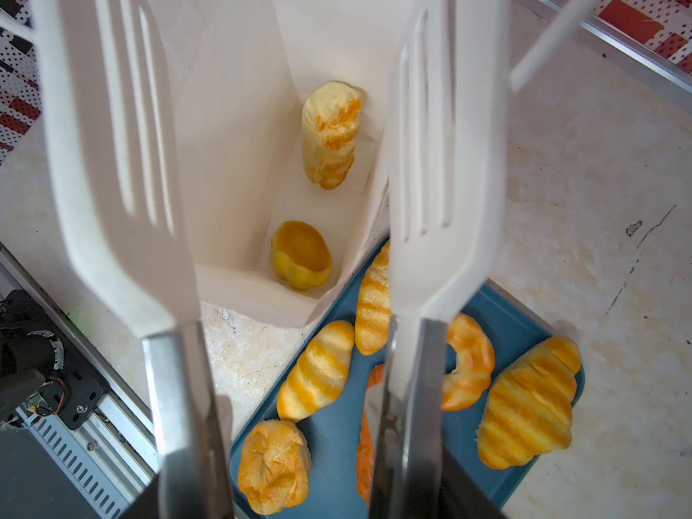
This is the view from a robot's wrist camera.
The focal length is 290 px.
**Question:** Which way, and how far, should the hand shift sideways to be centered on the striped croissant at column 330, row 134 in mm? Roughly is fine.
**Answer:** Best guess: 27 millimeters to the right.

**Question:** How much should the hand move up or down, in its own frame, to line up with the striped croissant at column 330, row 134 in mm? Roughly is fine.
**Answer:** A correction of 58 millimeters up.

**Question:** How much reach is still needed along the approach axis to get level with the striped croissant at column 330, row 134 in mm? Roughly is fine.
**Answer:** Close to 229 millimeters.

